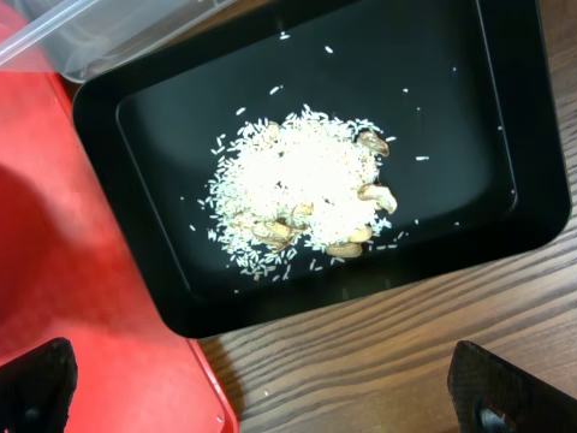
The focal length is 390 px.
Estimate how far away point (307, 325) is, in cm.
30.9
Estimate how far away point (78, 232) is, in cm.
30.6
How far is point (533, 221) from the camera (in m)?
0.254
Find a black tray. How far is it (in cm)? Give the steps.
Location: (451, 48)
Opposite edges: (111, 203), (549, 89)
Apparent span = √((549 - 111)² + (203 - 89)²) = 453 px
Physical span ≈ 27.2 cm
Depth = focal length × physical span / apparent span = 390 × 27.2 / 453 = 23.4 cm
